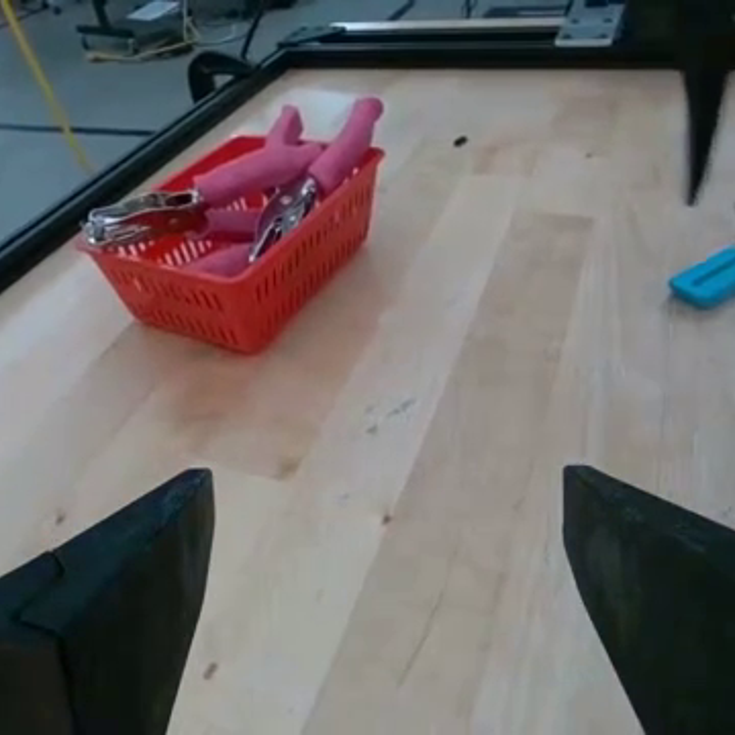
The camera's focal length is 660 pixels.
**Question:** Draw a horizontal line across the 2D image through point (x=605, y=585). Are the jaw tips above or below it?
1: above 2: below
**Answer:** 1: above

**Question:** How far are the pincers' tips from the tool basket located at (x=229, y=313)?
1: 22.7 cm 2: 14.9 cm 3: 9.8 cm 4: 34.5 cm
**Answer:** 1: 22.7 cm

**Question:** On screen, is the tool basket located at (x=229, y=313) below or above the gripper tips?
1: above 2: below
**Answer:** 1: above

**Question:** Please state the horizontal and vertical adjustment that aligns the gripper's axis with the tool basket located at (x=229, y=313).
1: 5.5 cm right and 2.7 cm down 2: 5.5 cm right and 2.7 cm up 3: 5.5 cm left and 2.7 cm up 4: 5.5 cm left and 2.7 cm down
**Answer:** 4: 5.5 cm left and 2.7 cm down

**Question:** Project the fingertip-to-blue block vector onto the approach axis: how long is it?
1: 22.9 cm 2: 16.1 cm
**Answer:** 1: 22.9 cm

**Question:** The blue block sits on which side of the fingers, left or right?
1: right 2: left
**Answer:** 1: right

